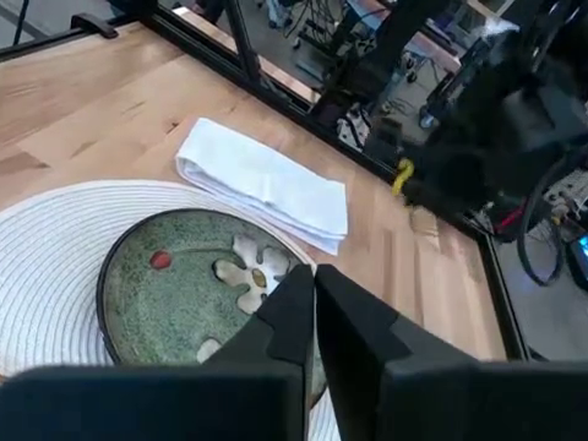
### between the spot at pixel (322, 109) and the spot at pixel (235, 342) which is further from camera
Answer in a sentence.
It would be the spot at pixel (322, 109).

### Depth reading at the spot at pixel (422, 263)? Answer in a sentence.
That's 59.8 cm.

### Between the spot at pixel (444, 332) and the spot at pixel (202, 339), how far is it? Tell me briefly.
Roughly 32.7 cm in a straight line.

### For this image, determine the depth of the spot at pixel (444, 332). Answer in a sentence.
The depth is 50.8 cm.

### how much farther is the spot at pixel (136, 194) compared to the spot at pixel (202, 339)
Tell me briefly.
Close to 7.6 cm.

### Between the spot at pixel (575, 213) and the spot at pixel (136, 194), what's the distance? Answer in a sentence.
My estimate is 430.3 cm.

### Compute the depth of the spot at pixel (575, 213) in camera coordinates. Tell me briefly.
Approximately 372.8 cm.

